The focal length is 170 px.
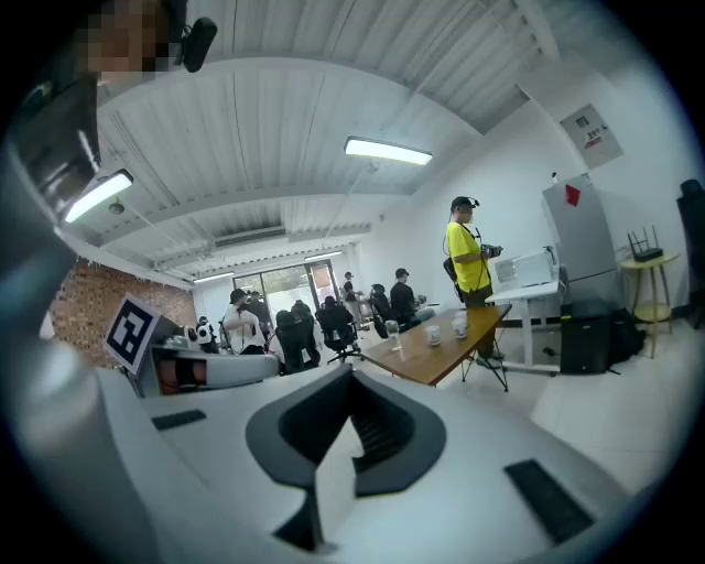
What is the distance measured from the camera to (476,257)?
50.37 inches

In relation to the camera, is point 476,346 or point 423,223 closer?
point 476,346

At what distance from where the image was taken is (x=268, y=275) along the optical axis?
4928 mm

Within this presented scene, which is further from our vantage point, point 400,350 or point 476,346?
point 400,350

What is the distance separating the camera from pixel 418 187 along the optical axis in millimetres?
2967

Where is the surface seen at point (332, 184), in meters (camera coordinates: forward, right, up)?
(2.527, -0.321, 1.592)

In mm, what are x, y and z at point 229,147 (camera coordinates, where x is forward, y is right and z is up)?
(1276, -1332, 1460)

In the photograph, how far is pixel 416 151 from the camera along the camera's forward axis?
1645 millimetres

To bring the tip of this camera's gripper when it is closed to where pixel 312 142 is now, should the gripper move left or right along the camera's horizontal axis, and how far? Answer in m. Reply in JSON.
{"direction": "left", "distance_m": 0.464}

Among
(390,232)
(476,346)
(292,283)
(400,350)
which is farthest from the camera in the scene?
(292,283)

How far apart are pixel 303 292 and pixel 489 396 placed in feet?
16.518

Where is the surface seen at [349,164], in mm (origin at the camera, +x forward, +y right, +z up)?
(2195, -25, 1732)

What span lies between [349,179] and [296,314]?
7.511ft

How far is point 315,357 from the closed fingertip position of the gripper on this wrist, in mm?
2148

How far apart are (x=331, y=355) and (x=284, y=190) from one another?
10.168 feet

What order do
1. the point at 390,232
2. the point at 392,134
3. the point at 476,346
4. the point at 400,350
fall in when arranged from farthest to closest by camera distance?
the point at 390,232 → the point at 392,134 → the point at 400,350 → the point at 476,346

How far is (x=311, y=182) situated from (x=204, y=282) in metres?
4.684

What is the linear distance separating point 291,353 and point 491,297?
7.111 ft

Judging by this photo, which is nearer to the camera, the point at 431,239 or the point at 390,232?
the point at 431,239

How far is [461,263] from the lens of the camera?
1368 mm

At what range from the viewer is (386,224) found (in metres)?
4.163

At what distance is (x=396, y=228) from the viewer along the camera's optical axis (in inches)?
152.58

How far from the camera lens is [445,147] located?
2061 millimetres

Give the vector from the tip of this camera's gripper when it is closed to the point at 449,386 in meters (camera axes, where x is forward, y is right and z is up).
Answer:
(1.266, 1.006, -1.022)

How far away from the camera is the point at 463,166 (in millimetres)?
2033

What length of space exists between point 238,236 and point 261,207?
2.421 feet

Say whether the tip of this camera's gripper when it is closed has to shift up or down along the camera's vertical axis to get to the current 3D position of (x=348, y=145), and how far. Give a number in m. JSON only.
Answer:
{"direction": "up", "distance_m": 1.400}
